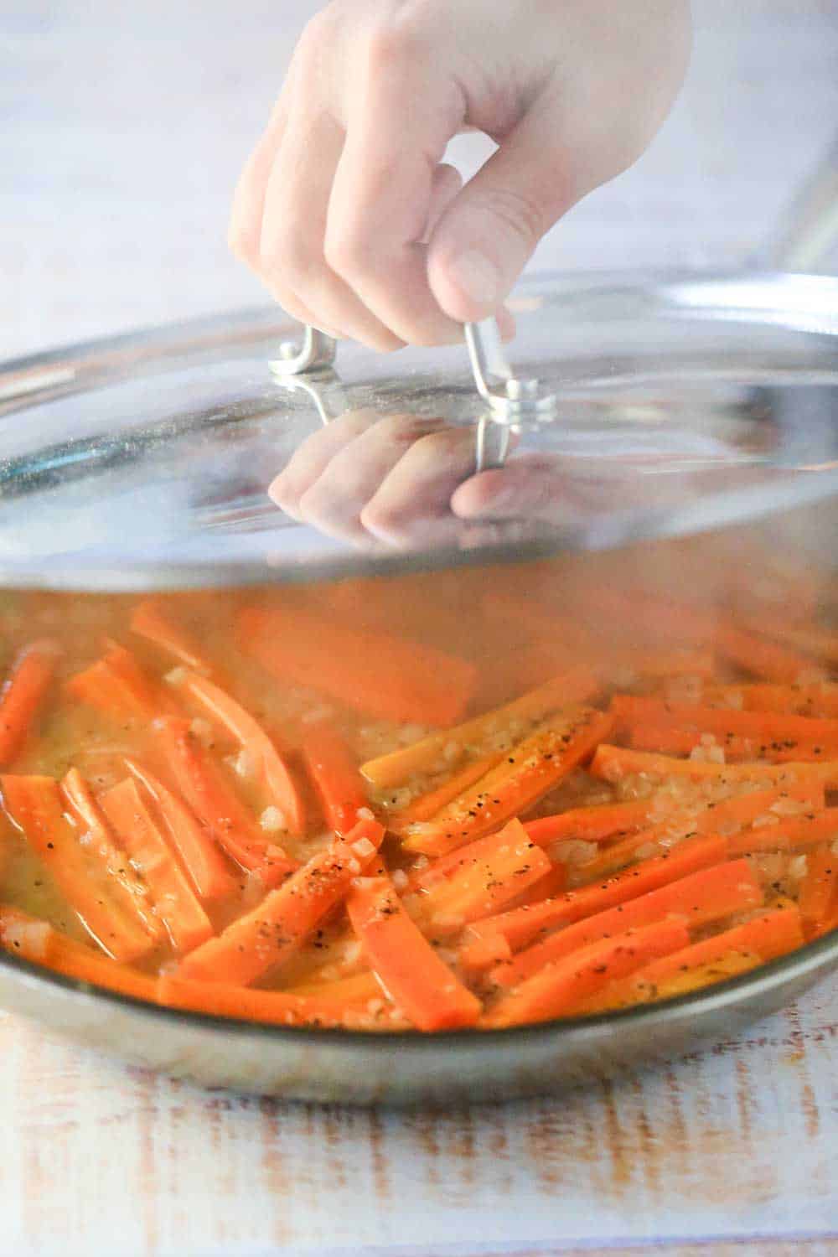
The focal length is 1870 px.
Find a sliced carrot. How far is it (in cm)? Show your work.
Position in the image: (642, 913)
Opposite edges: (491, 973), (755, 877)
Size in the image = sqrt((755 - 491)**2 + (973 - 877)**2) = 281 px
True size ~ 7.0 cm
Depth = focal length * true size / size in the image = 1870 * 7.0 / 281 = 46.6 cm
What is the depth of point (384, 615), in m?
0.554
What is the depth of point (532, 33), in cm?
51.2
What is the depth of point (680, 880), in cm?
47.4
